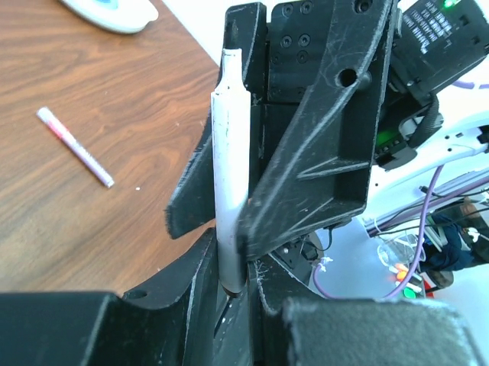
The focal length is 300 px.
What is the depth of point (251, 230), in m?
0.098
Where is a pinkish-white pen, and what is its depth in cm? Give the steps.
Location: (75, 146)
Endpoints: (39, 109), (113, 184)
Size in pixels = sqrt((113 - 39)**2 + (184 - 109)**2) = 105 px
True size ~ 12.3 cm
Distance from the camera = focal length * true size / size in pixels = 300 * 12.3 / 105 = 35.1 cm
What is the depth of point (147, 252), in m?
0.362
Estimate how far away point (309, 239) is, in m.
0.608
